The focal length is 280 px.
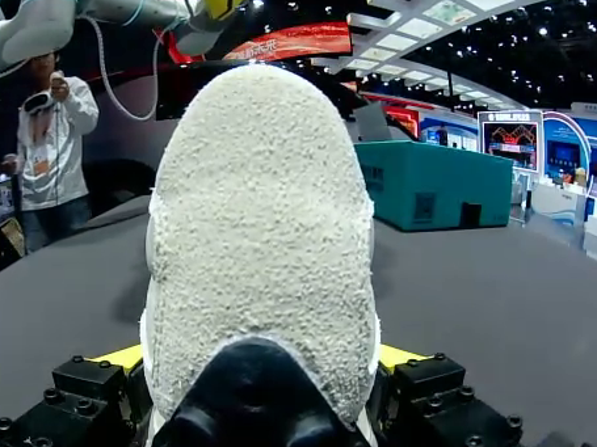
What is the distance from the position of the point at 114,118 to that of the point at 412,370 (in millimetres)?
3001

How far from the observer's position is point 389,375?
0.075 meters

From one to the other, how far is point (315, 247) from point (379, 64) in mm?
7317

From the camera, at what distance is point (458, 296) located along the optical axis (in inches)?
8.47

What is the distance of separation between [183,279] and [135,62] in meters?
4.511

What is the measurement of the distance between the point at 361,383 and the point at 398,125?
317.5 centimetres

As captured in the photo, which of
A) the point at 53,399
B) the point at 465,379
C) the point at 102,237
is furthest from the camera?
the point at 102,237

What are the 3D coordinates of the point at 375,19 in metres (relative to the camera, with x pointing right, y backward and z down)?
(1.769, -4.495, -4.253)

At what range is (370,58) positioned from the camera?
5637 millimetres

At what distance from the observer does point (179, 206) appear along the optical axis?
6.6cm

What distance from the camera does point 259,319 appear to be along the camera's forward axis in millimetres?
58

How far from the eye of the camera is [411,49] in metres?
5.124

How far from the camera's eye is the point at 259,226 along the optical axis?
64 mm

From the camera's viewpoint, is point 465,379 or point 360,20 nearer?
point 465,379

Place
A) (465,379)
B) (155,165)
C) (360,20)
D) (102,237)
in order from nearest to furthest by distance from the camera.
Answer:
(465,379)
(102,237)
(155,165)
(360,20)

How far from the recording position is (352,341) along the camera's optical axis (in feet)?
0.216

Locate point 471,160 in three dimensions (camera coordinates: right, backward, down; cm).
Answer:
(30.8, -41.5, -11.5)

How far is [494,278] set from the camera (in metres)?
0.247

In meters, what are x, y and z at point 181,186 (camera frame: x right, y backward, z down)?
(-0.030, -0.067, -0.010)

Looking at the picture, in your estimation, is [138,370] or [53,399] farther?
[138,370]

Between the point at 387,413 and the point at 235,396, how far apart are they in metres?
0.052

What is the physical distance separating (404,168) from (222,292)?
40.8 cm

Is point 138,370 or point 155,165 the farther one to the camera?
point 155,165
